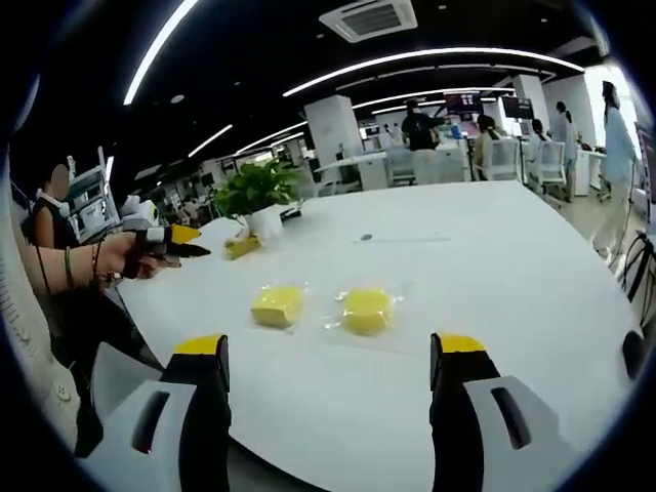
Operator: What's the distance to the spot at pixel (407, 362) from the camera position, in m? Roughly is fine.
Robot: 0.25 metres.
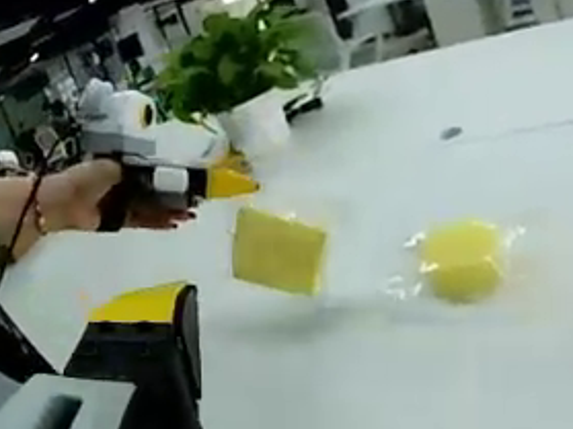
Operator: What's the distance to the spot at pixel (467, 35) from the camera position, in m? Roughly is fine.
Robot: 2.90 metres.
